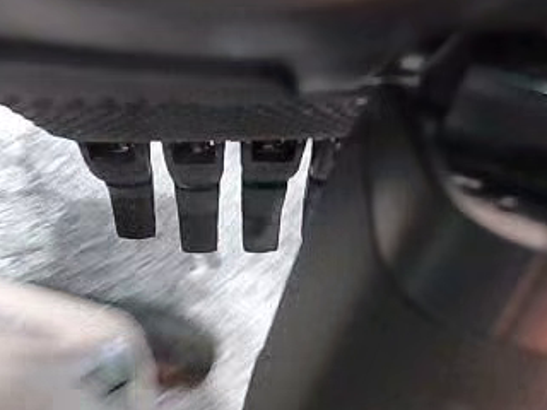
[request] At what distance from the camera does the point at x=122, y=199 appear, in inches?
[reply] 6.1 in
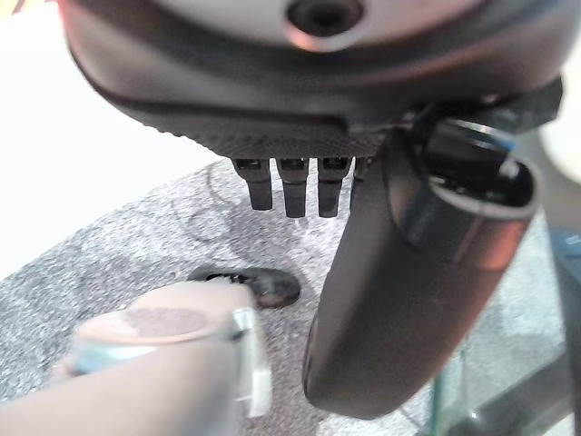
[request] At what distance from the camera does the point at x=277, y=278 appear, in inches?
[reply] 18.6 in
